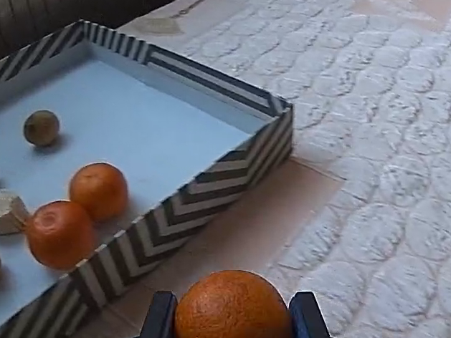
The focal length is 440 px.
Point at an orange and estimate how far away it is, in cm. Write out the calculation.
Location: (231, 320)
Opposite edges: (174, 331), (292, 331)
Apparent size = 292 - 174 = 118 px
True size ~ 2.9 cm
Depth = focal length * true size / apparent size = 440 * 2.9 / 118 = 10.8 cm
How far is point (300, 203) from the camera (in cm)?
23.4
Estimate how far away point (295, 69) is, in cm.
33.7
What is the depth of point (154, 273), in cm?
20.8
